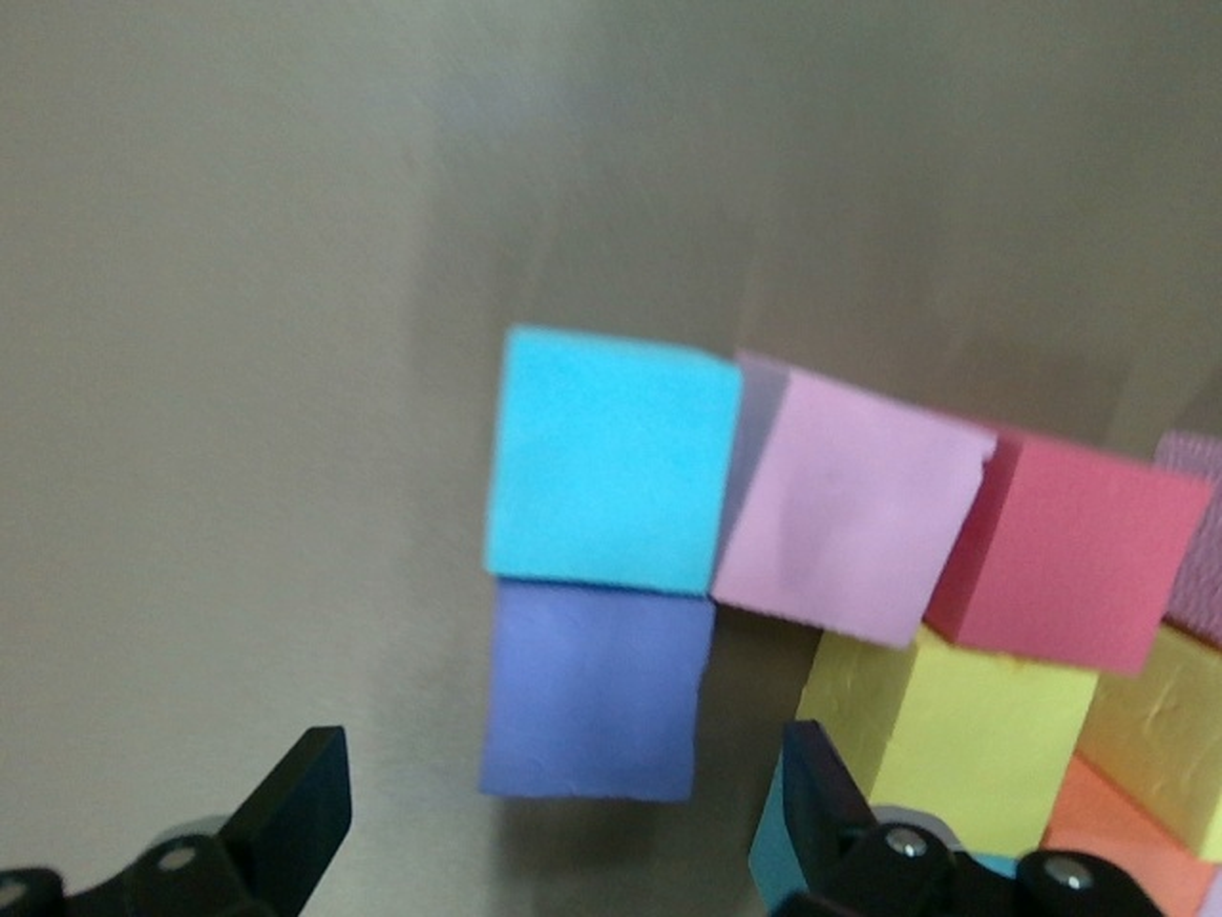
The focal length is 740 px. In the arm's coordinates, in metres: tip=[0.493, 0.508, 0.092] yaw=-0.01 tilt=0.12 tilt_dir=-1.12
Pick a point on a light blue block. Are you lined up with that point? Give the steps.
Light blue block: at (617, 428)
Where the gripper would land: (566, 673)
Gap right in the picture ~ 0.014 m
Gap up in the picture ~ 0.062 m
Picture right, in the arm's axes = (cos(yaw), sin(yaw)) = (cos(-0.01), sin(-0.01)) = (1.000, -0.010)
Picture up, in the arm's axes = (-sin(yaw), cos(yaw)) = (0.010, 1.000)
Move = gap right * picture right + gap up * picture up = 0.014 * (1.000, -0.010) + 0.062 * (0.010, 1.000) = (0.015, 0.062) m
New position = tip + move = (0.493, 0.508) + (0.015, 0.062) = (0.508, 0.570) m
Distance to move = sqrt(0.015**2 + 0.062**2) = 0.064 m
Lined up (within 0.02 m)? 0.064 >= 0.02, so no
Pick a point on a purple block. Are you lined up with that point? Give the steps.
Purple block: at (596, 667)
Where the gripper would land: (566, 673)
Gap right in the picture ~ 0.008 m
Gap up in the picture ~ 0.001 m
Picture right, in the arm's axes = (cos(yaw), sin(yaw)) = (cos(-0.01), sin(-0.01)) = (1.000, -0.010)
Picture up, in the arm's axes = (-sin(yaw), cos(yaw)) = (0.010, 1.000)
Move = gap right * picture right + gap up * picture up = 0.008 * (1.000, -0.010) + 0.001 * (0.010, 1.000) = (0.008, 0.001) m
New position = tip + move = (0.493, 0.508) + (0.008, 0.001) = (0.501, 0.509) m
Distance to move = sqrt(0.008**2 + 0.001**2) = 0.008 m
Lined up (within 0.02 m)? 0.008 < 0.02, so yes
